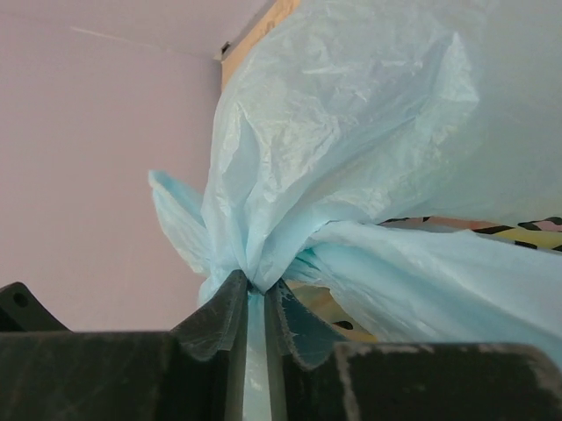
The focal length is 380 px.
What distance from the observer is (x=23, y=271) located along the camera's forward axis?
479 mm

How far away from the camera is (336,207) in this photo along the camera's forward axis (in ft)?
0.45

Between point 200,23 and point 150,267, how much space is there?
355 mm

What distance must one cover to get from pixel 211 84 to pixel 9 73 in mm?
280

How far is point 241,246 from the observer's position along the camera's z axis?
5.39 inches

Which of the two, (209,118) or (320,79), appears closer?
(320,79)

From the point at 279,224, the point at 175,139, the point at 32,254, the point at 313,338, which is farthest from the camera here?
the point at 175,139

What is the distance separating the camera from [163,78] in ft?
1.91

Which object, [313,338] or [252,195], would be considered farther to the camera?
[252,195]

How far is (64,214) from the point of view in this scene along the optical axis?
506mm

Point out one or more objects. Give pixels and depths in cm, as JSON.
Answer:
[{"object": "bag", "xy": [375, 132], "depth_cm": 13.8}]

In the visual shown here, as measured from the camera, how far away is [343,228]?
0.439 feet

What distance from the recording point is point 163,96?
1.902 feet

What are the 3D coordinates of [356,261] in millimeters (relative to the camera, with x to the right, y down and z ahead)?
(27, 18, 136)

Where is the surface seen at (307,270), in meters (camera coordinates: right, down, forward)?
(0.009, 0.022, 0.138)

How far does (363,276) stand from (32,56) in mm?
563

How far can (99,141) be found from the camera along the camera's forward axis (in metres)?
0.53

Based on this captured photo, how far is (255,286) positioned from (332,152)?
5.3cm
